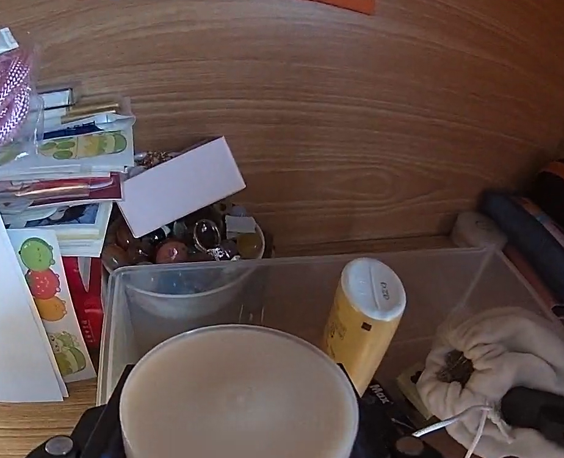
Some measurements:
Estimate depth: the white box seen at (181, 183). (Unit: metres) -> Maybe 0.19 m.
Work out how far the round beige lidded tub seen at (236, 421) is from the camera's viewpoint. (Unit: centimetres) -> 6 cm from the camera.
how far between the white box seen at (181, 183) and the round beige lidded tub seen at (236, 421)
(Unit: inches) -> 6 in
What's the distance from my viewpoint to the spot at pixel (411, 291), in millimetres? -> I'd say 232 mm.
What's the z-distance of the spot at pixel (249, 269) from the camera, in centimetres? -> 19 cm, roughly.
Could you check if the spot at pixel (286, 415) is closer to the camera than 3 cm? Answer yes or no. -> no
